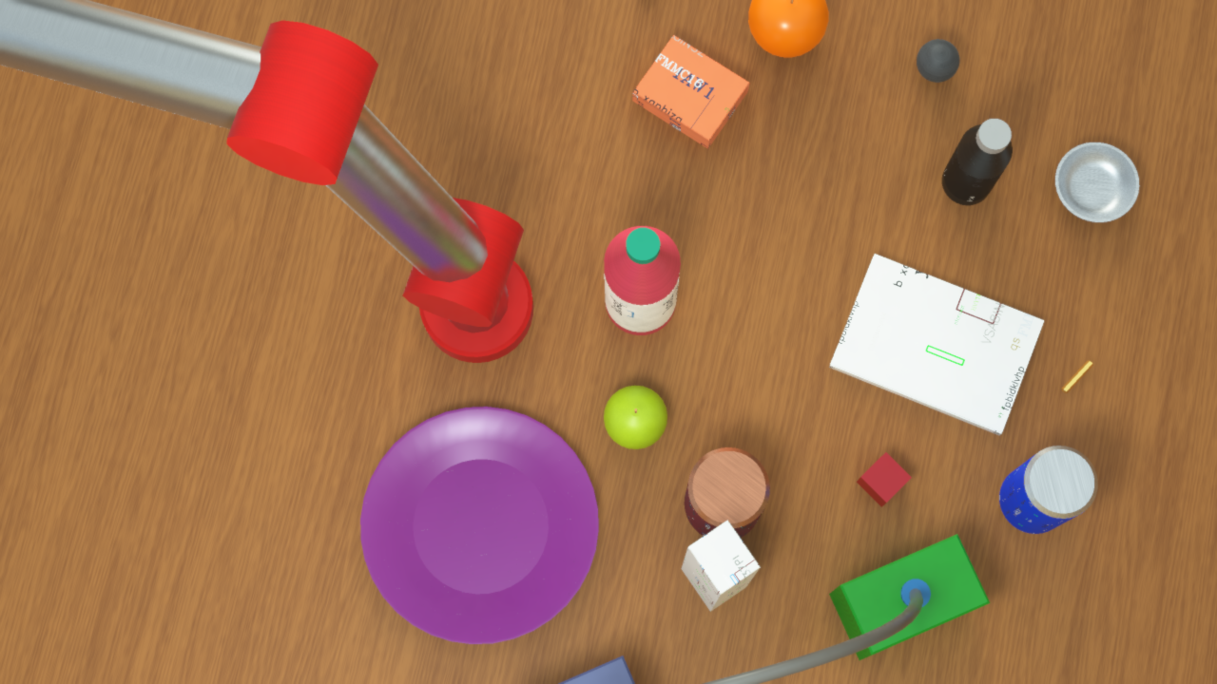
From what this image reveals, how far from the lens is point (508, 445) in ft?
5.913

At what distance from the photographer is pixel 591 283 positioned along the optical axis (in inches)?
72.73

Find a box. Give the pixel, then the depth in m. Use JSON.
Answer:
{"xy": [690, 91], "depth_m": 1.862}

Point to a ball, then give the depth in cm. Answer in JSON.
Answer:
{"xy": [937, 61], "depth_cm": 185.3}

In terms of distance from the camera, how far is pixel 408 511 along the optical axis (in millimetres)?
1793

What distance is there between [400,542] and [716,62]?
0.566 meters

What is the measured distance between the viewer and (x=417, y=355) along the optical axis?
183.2 cm

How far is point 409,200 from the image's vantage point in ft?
4.849

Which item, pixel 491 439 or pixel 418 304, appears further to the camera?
pixel 491 439

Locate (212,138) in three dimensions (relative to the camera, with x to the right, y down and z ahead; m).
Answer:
(-0.397, -0.205, 1.883)

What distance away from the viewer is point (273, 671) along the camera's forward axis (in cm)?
176.6

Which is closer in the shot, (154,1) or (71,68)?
(71,68)

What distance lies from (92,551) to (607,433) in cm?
50.4

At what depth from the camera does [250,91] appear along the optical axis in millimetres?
1327

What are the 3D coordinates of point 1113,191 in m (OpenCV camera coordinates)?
(0.501, -0.149, 1.860)

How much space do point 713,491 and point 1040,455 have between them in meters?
0.295

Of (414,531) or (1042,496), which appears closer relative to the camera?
(1042,496)

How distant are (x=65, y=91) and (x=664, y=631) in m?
0.808

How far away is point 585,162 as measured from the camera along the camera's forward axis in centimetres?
187.5
